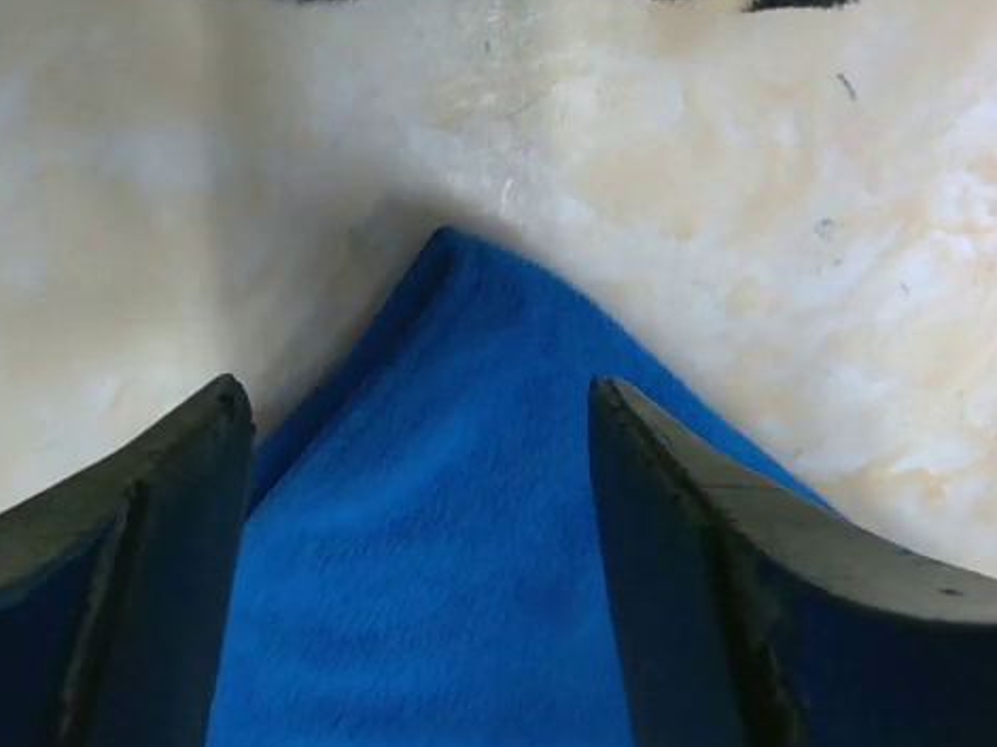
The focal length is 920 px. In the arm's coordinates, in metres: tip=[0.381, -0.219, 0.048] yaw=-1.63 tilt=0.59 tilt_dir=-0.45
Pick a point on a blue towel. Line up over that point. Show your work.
Blue towel: pixel (418, 650)
Spot straight below the gripper: (377, 330)
Offset right in the picture ≈ 0.009 m
Offset up in the picture ≈ -0.079 m
Picture right, in the arm's axes = (cos(yaw), sin(yaw)) = (cos(-1.63), sin(-1.63)) = (-0.059, -0.998)
Picture up, in the arm's axes = (-sin(yaw), cos(yaw)) = (0.998, -0.059)
Move = offset right * picture right + offset up * picture up = 0.009 * (-0.059, -0.998) + (-0.079) * (0.998, -0.059) = (-0.079, -0.004) m
New position = tip + move = (0.381, -0.219) + (-0.079, -0.004) = (0.302, -0.223) m
Length of the move = sqrt((-0.079)^2 + (-0.004)^2) = 0.079 m
Already lined up (within 0.02 m)? 0.079 >= 0.02, so no
